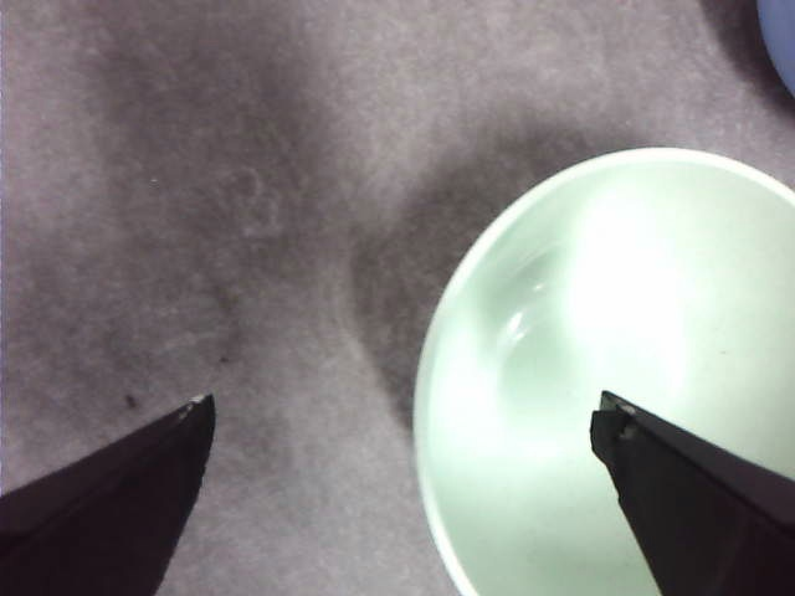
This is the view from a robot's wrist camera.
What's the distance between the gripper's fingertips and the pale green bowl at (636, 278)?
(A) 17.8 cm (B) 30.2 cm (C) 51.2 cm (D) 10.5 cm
(D)
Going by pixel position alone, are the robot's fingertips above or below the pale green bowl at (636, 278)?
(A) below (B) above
(A)
